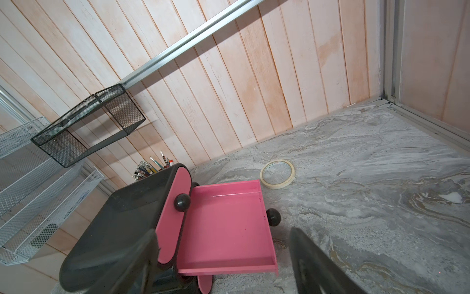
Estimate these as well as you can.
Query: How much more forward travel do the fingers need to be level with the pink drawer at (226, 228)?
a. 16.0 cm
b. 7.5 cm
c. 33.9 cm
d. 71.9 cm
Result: a
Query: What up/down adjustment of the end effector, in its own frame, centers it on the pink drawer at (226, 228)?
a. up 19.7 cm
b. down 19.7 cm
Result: b
